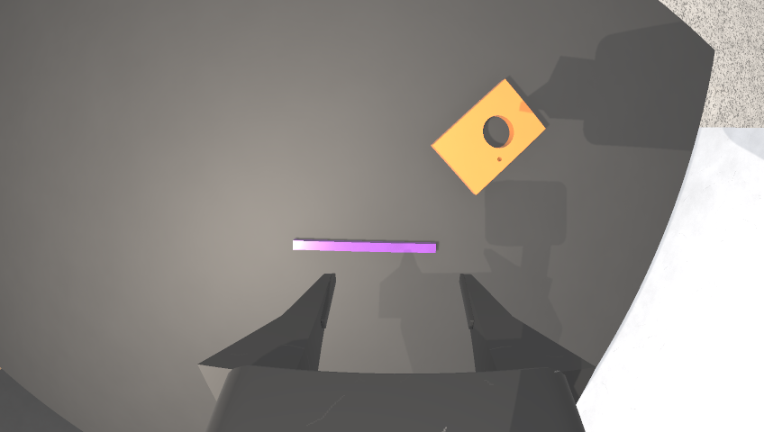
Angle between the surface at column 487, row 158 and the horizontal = 0°
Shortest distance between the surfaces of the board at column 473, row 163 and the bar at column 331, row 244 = 6.2 cm
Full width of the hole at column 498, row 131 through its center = 3.2 cm
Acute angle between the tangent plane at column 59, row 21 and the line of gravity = 90°
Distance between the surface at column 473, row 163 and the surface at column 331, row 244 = 15.7 cm
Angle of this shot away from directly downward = 10°
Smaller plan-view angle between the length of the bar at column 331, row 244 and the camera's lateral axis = 2°
